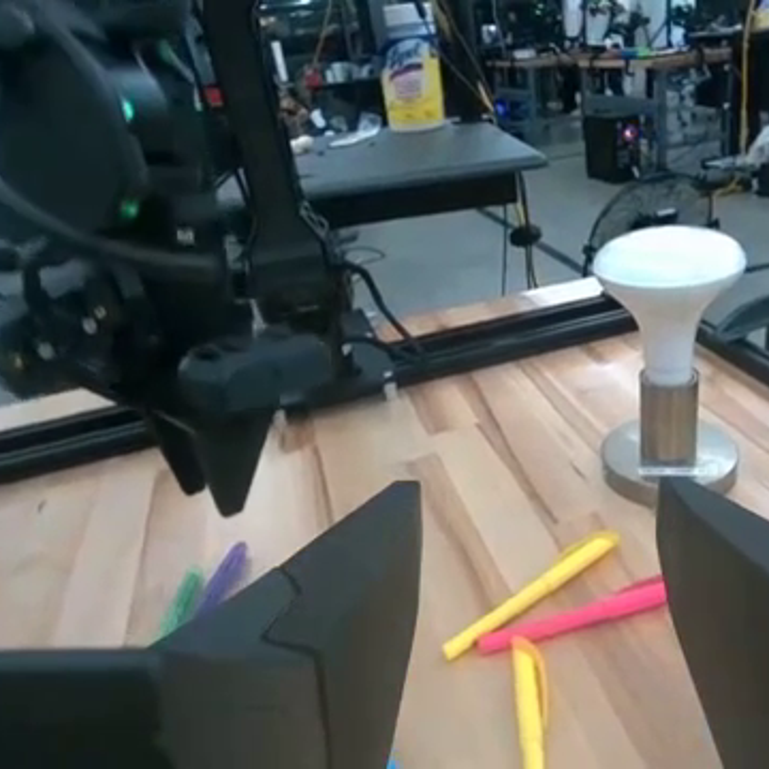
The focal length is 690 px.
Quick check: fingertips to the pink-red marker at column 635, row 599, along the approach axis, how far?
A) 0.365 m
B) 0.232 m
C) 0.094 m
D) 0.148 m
B) 0.232 m
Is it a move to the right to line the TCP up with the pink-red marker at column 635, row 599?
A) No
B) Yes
B) Yes
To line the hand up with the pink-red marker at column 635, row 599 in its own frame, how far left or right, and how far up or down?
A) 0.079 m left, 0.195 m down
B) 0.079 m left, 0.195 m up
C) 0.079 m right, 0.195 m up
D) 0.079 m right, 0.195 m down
D) 0.079 m right, 0.195 m down
